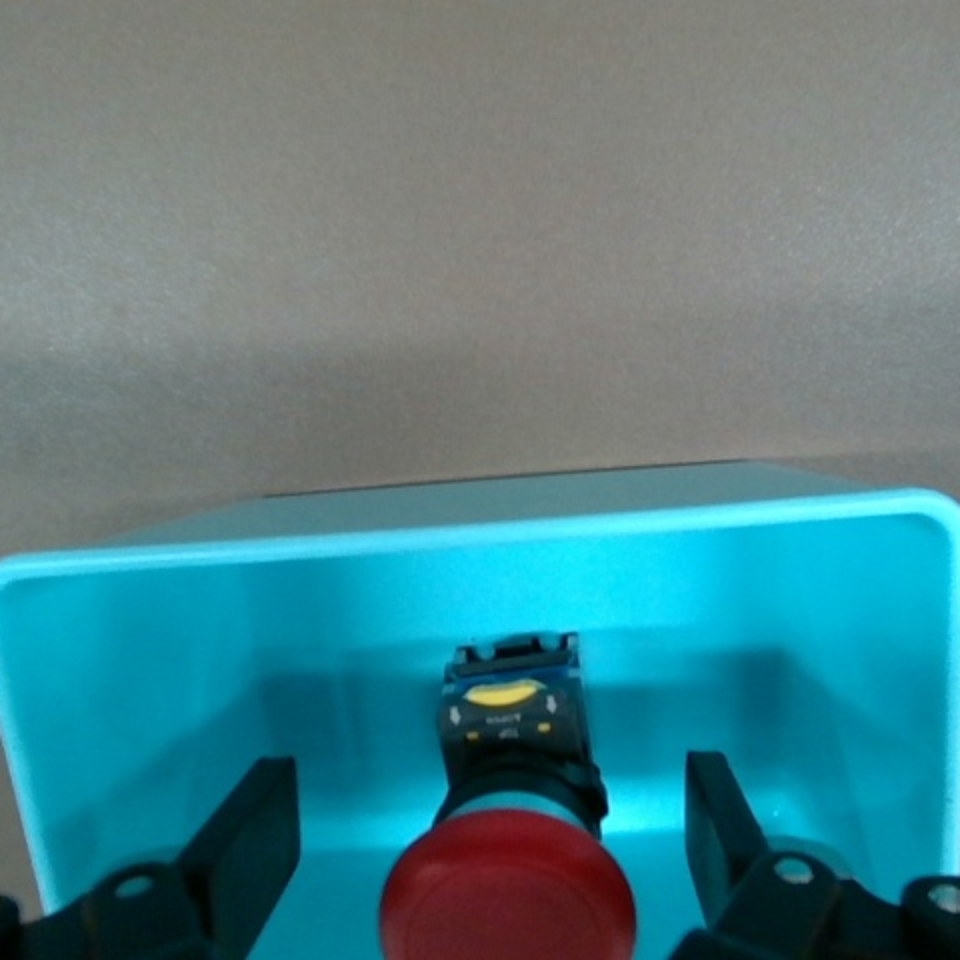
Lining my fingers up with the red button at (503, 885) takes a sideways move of 0.5 centimetres right.
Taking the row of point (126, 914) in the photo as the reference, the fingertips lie above it.
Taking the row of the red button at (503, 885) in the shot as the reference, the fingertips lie above it.
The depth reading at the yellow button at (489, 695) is 14.7 centimetres.
